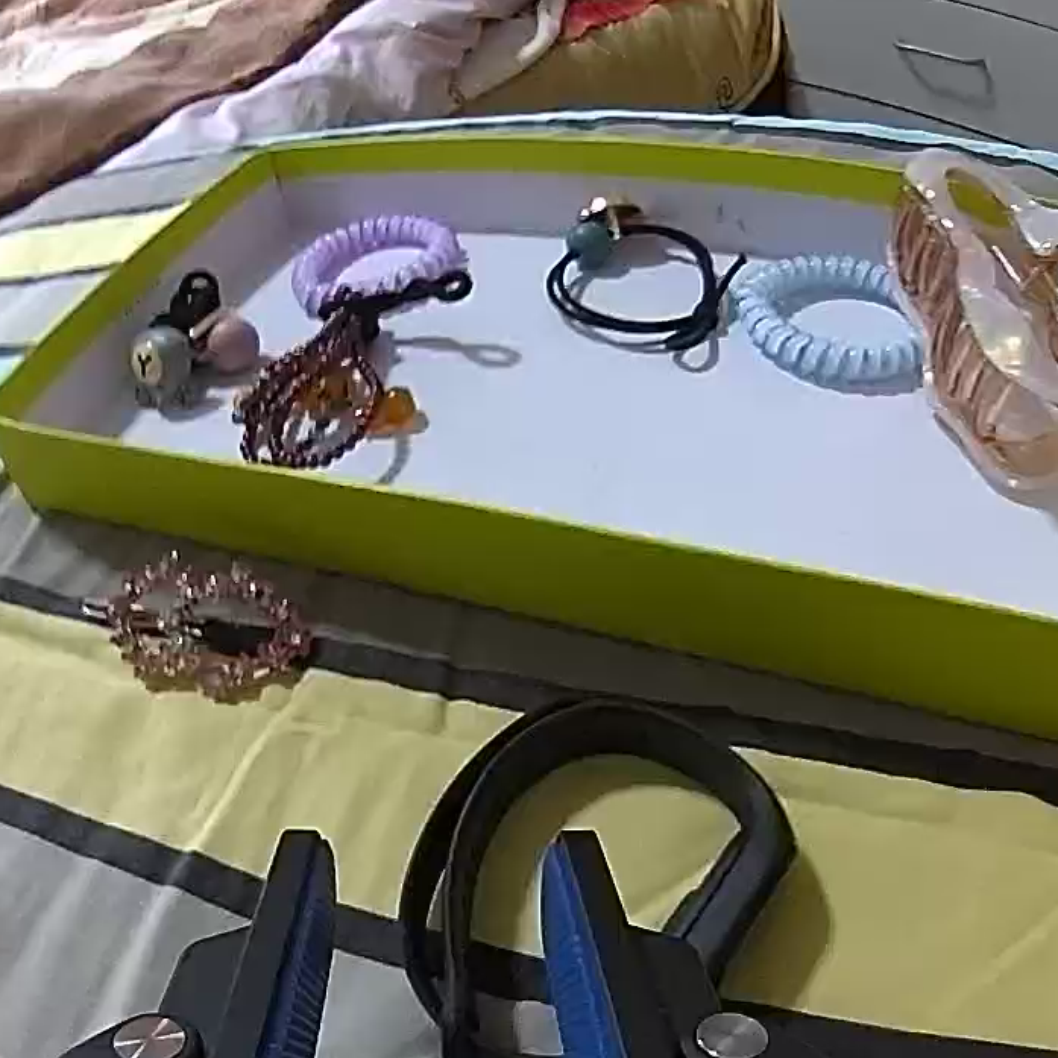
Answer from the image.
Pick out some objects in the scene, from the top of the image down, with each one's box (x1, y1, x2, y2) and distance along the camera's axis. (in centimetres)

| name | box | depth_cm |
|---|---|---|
| purple coiled hair tie | [290, 214, 466, 319] | 28.0 |
| black hair tie | [546, 214, 747, 354] | 24.5 |
| light blue coiled hair tie | [729, 255, 923, 392] | 21.7 |

